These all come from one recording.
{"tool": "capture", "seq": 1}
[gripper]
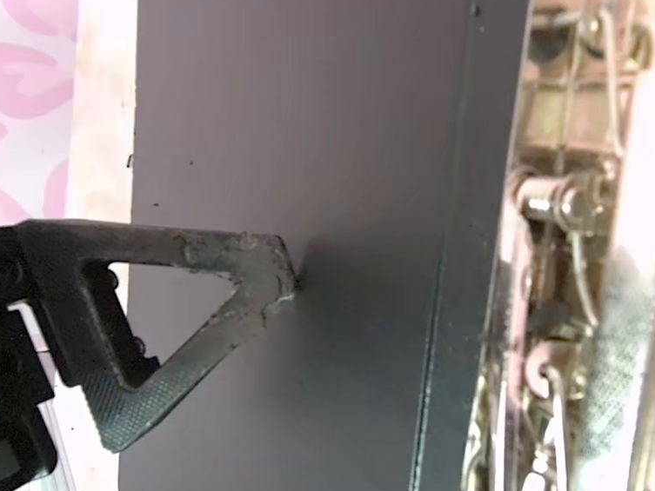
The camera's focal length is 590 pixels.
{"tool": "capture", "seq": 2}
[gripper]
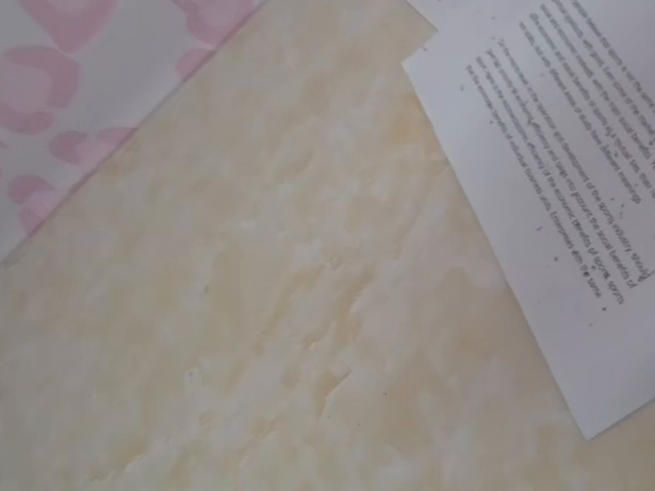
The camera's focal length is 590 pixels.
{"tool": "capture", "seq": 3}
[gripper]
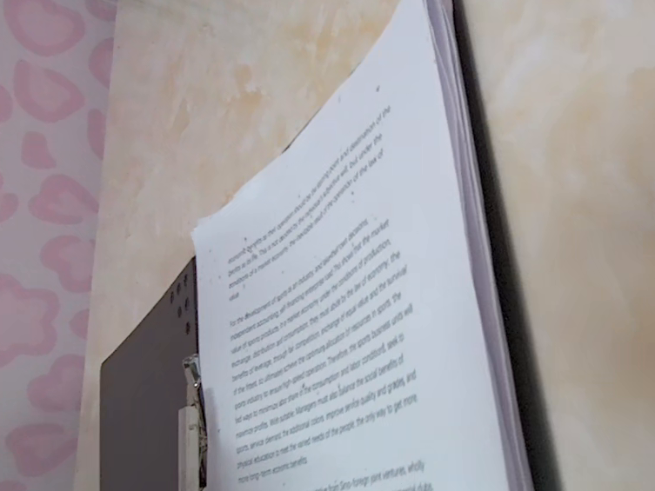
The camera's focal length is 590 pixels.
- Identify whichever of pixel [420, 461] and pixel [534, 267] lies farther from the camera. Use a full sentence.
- Depth comparison of pixel [420, 461] and pixel [534, 267]: the farther is pixel [420, 461].
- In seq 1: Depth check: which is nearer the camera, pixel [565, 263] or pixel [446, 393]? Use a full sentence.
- Comparing pixel [565, 263] and pixel [446, 393], the smaller distance from the camera belongs to pixel [565, 263].
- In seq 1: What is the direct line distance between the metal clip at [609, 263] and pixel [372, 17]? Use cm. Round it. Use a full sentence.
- A string stretched from the metal clip at [609, 263] to pixel [372, 17] would measure 8 cm.
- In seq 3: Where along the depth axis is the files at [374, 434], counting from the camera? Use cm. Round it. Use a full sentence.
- The depth of the files at [374, 434] is 20 cm.
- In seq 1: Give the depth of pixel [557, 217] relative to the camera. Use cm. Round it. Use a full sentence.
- Measured from the camera, pixel [557, 217] is 8 cm away.
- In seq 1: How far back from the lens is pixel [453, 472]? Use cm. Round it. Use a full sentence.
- Pixel [453, 472] is at a depth of 10 cm.
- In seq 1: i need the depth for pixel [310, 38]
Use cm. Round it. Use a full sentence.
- The distance from the camera to pixel [310, 38] is 15 cm.
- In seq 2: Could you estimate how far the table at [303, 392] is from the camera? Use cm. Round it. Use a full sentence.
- From where the picture was taken, the table at [303, 392] is about 30 cm away.
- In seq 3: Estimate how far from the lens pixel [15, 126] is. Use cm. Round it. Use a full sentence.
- The camera sees pixel [15, 126] at a depth of 76 cm.
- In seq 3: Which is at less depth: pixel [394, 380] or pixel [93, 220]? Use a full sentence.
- Between pixel [394, 380] and pixel [93, 220], the lens is nearest to pixel [394, 380].
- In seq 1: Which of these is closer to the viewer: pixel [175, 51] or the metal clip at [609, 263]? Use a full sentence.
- When pixel [175, 51] and the metal clip at [609, 263] are compared by distance to the camera, the closer is the metal clip at [609, 263].
